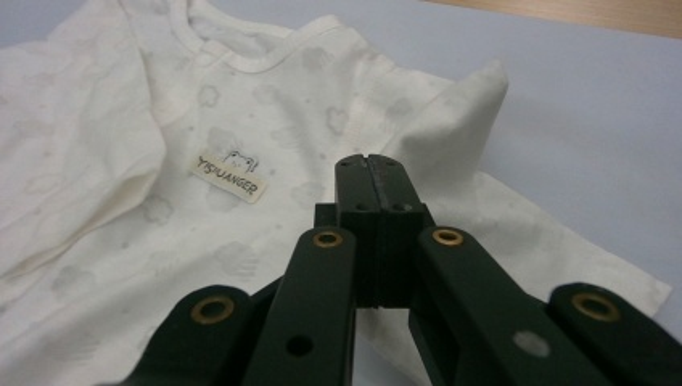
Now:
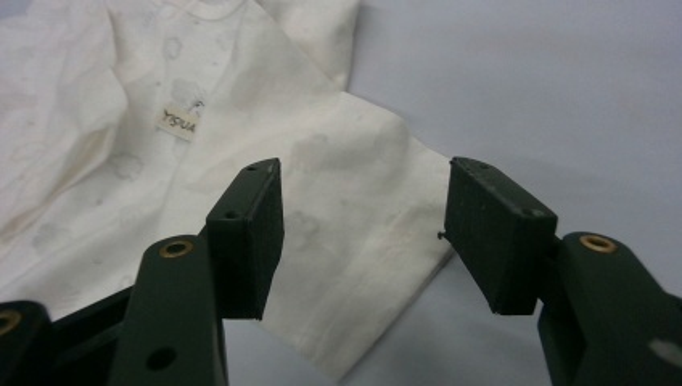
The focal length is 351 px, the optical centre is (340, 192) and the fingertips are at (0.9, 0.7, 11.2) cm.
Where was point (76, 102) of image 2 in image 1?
[107, 139]
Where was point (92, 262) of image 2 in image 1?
[120, 311]
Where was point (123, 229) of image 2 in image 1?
[158, 277]
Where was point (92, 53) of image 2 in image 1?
[123, 91]
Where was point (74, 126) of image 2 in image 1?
[101, 162]
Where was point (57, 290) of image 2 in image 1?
[77, 339]
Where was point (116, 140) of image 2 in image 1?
[154, 184]
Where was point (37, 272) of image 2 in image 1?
[60, 319]
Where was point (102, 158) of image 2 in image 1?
[138, 201]
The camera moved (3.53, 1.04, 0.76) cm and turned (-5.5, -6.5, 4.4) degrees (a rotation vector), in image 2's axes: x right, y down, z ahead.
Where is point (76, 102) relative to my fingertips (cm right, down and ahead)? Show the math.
In image 1: (107, 139)
Lens distortion: small
Without the rotation = (107, 139) rotated by (5.5, 6.5, -4.4) degrees = (153, 124)
Disparity in x = 153 - 76 = 77 px
Pixels from centre = 153 - 340 = -187 px
Depth = (focal length × move right - pixels from centre × move ahead) / disparity = (351 × 3.53 - (-187) × 0.76) / 77 = (1239.03 - (-142.12)) / 77 = 1381.15 / 77 = 17.9 cm
Right of the camera ≈ -13.6 cm
Down from the camera ≈ -4.7 cm
Offset = (right, down, depth) - fingertips = (-13.6, -4.7, 17.9) - (0.9, 0.7, 11.2) = (-14.5, -5.4, 6.7) cm
Between the fingers? no
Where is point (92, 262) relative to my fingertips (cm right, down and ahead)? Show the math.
In image 1: (120, 311)
Lens distortion: small
Without the rotation = (120, 311) rotated by (5.5, 6.5, -4.4) degrees = (185, 282)
Disparity in x = 185 - 92 = 93 px
Pixels from centre = 185 - 340 = -155 px
Depth = (focal length × move right - pixels from centre × move ahead) / disparity = (351 × 3.53 - (-155) × 0.76) / 93 = (1239.03 - (-117.8)) / 93 = 1356.83 / 93 = 14.6 cm
Right of the camera = (x - centre x) × depth / focal length = (92 - 340) × 14.6 / 351 = -10.3 cm
Down from the camera = (y - centre y) × depth / focal length = (262 - 192) × 14.6 / 351 = 2.9 cm
Offset = (right, down, depth) - fingertips = (-10.3, 2.9, 14.6) - (0.9, 0.7, 11.2) = (-11.2, 2.2, 3.4) cm
Between the fingers? no
